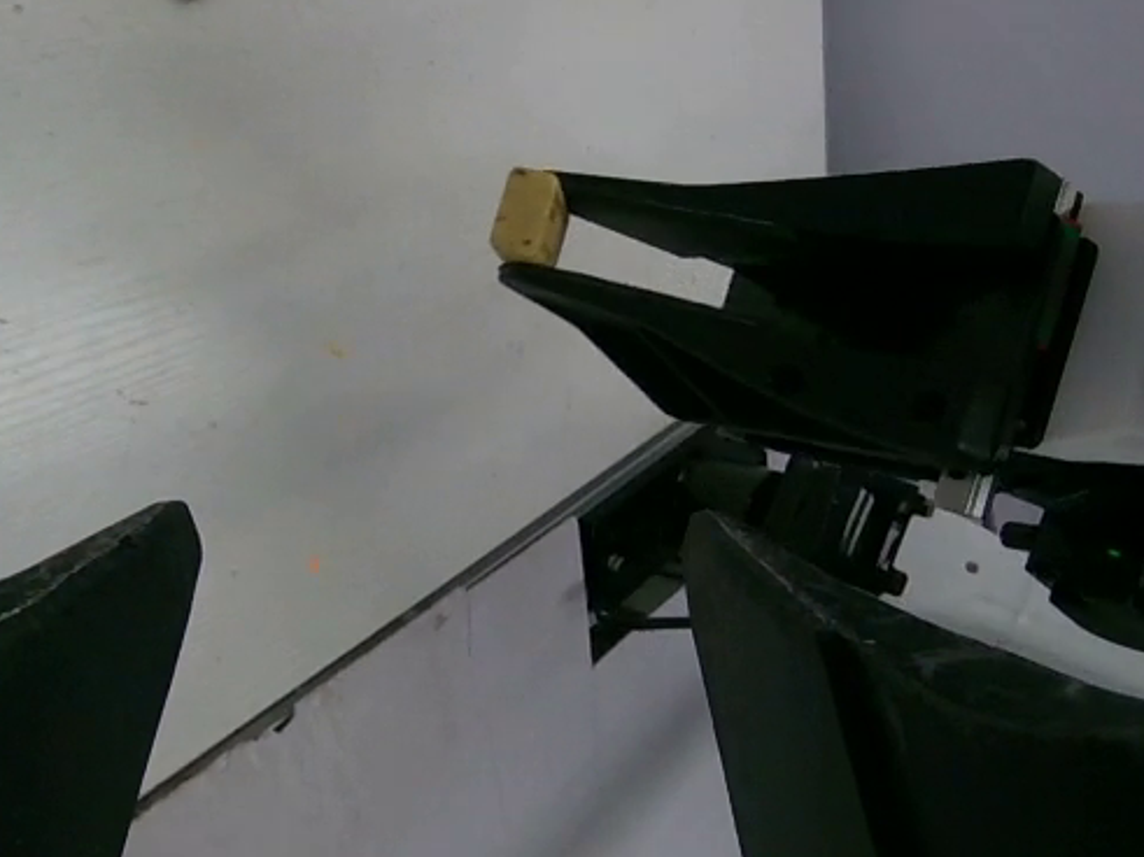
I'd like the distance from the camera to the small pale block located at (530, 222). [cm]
Looks like 23.1 centimeters.

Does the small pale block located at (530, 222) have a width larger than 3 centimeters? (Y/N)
N.

